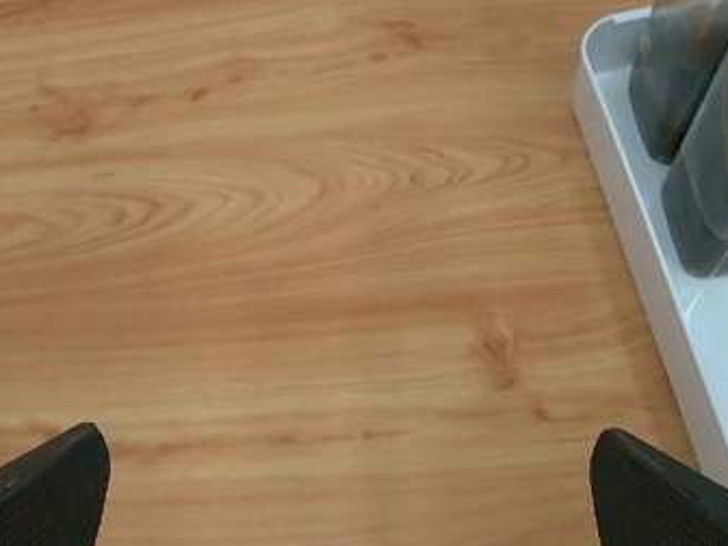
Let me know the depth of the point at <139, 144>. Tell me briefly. Seen from the camera, the point at <139, 144> lies at a depth of 44.5 cm.
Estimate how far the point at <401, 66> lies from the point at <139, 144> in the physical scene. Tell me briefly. The 3D distance between the point at <139, 144> and the point at <401, 66> comes to 14.2 cm.
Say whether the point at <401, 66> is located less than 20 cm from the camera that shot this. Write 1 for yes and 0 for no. 0
